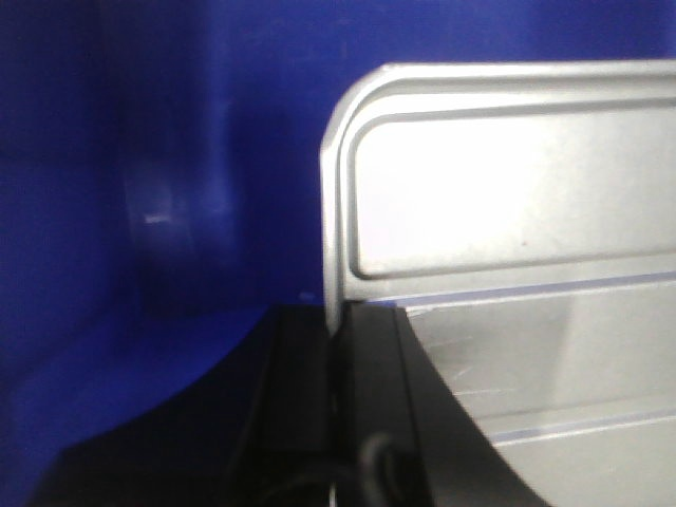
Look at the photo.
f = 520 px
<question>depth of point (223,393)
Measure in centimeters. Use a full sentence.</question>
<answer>The range from the camera to point (223,393) is 7.8 centimeters.</answer>
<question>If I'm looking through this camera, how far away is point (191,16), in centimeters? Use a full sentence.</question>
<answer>Seen from the camera, point (191,16) lies at a depth of 26.8 centimeters.</answer>
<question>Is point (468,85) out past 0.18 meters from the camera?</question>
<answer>nope</answer>
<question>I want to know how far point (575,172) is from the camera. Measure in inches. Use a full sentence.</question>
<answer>Point (575,172) lies at roughly 5.3 inches from the camera.</answer>
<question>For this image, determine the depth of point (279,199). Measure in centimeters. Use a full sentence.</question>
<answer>From the lens, point (279,199) is about 28.3 centimeters away.</answer>
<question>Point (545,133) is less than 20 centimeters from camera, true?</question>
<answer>yep</answer>
